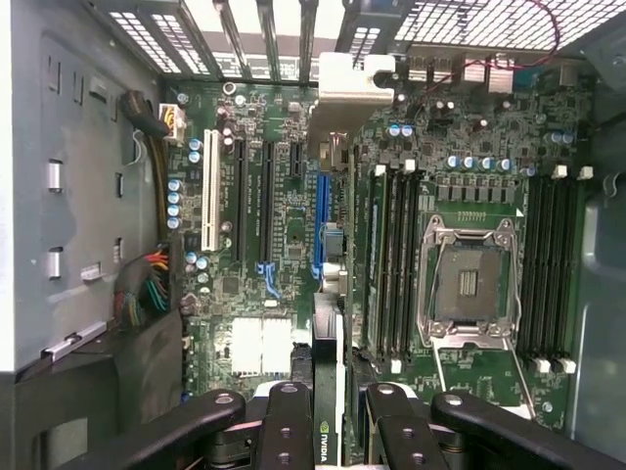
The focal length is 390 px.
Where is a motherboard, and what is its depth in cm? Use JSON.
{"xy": [462, 191], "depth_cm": 29.2}
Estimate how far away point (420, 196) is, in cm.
29.3
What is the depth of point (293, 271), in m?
0.293
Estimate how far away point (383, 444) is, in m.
0.079
